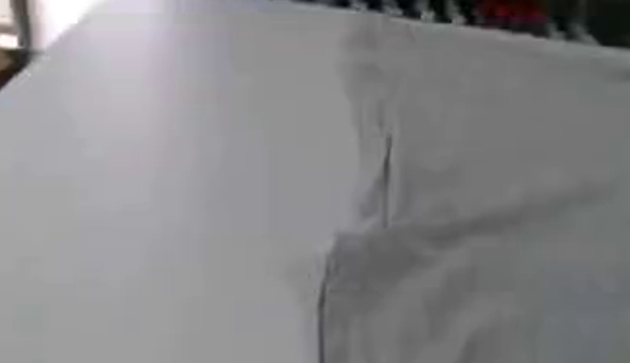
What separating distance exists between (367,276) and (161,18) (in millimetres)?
348

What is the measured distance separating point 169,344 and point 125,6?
1.292 feet

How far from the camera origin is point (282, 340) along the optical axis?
248 mm

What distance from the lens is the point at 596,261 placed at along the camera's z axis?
0.318 m

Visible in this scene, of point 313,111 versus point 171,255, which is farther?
point 313,111

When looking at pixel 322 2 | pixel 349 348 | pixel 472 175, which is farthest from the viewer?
pixel 322 2

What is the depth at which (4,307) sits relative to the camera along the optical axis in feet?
0.808

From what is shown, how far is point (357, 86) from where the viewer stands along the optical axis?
1.547 feet

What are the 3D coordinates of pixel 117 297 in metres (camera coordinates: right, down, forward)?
(-0.080, 0.048, 0.258)

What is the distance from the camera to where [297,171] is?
14.16 inches

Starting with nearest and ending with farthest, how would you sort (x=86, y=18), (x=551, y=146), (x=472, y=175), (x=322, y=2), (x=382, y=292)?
(x=382, y=292)
(x=472, y=175)
(x=551, y=146)
(x=86, y=18)
(x=322, y=2)

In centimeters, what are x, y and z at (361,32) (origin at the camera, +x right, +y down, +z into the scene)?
(4.2, -13.1, 57.8)

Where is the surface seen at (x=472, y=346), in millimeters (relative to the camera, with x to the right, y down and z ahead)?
(64, 68, 256)

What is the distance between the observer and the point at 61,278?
26.4 cm

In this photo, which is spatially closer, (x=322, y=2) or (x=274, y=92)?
(x=274, y=92)

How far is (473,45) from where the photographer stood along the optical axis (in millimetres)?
585

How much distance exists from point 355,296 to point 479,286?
0.060 m

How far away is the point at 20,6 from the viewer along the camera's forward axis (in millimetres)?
2013

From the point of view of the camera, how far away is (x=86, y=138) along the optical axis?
36.4 centimetres

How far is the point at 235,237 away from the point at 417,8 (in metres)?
1.216

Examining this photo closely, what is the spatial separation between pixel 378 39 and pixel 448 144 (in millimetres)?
186

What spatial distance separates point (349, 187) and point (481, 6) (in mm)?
1182
